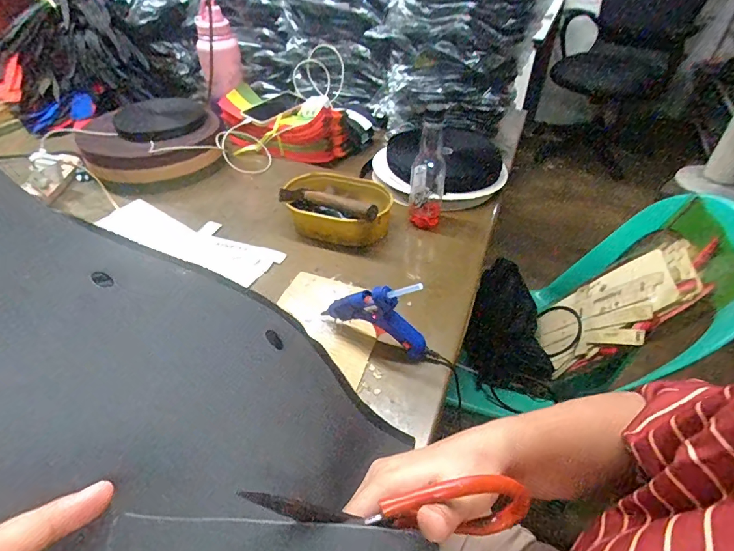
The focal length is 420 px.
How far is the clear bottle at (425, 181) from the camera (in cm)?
71.6
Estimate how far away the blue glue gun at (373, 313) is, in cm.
52.0
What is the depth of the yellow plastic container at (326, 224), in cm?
72.9
